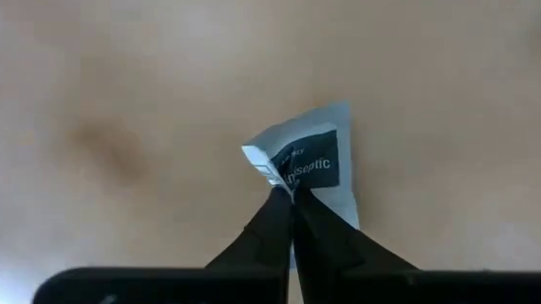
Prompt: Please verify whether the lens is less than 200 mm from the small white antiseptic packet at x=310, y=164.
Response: yes

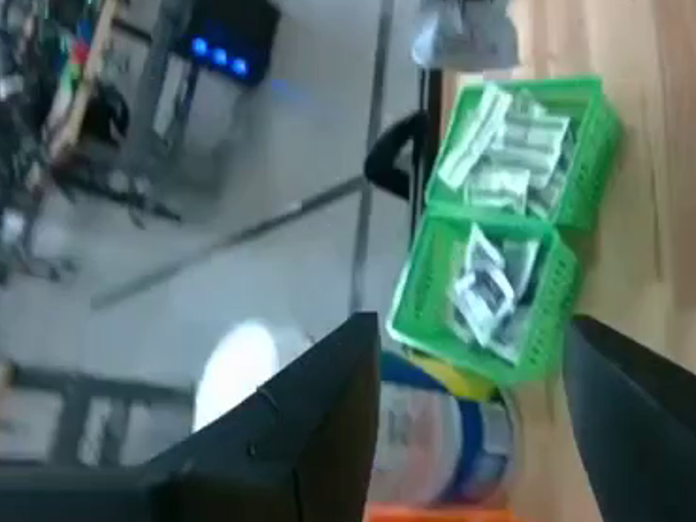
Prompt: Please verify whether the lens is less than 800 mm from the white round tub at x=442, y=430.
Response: yes

